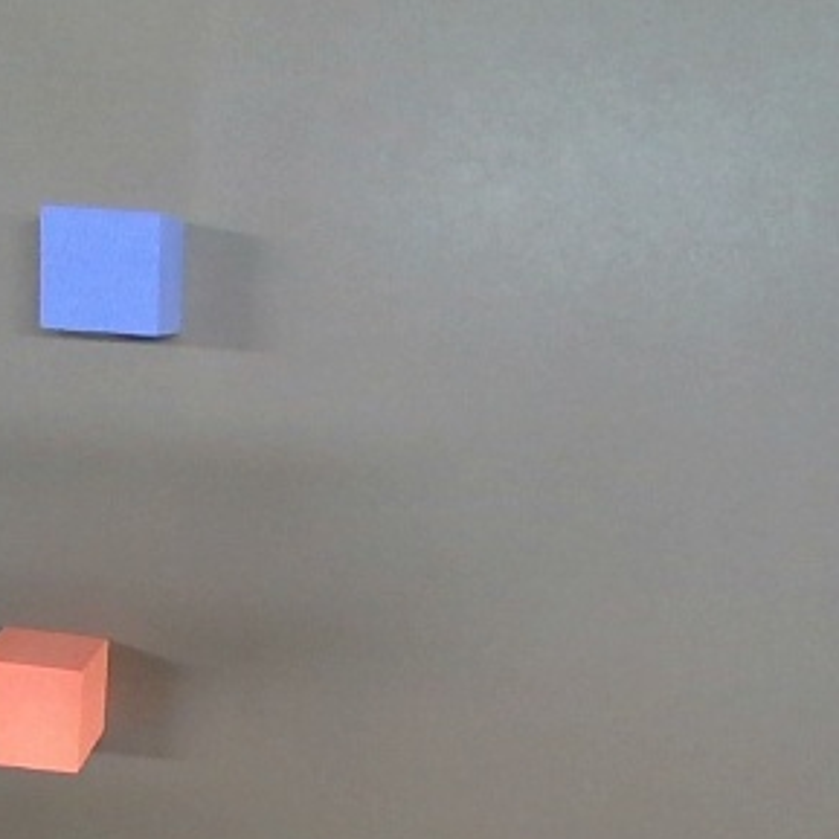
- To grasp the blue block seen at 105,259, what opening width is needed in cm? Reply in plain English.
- Best guess: 6.9 cm.
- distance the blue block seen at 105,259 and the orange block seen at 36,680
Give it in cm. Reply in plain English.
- About 22.7 cm apart.
